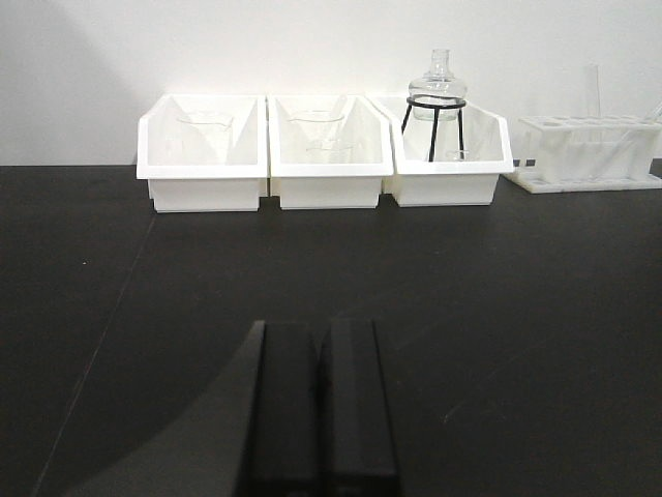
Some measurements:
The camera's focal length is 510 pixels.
What's the spatial distance between the surface at [236, 201] and the surface at [591, 97] in cm?
Roughly 55.2 cm in a straight line.
Say whether the surface at [232, 435] sits closer to the lens than the surface at [591, 97] does. Answer yes or no.
yes
Check if the surface at [74, 254] is closer to camera than the surface at [236, 201]. Answer yes or no.
yes
Based on this photo, what's the distance between the surface at [74, 254] and the surface at [232, 435] in cm?
Just about 52.6 cm.
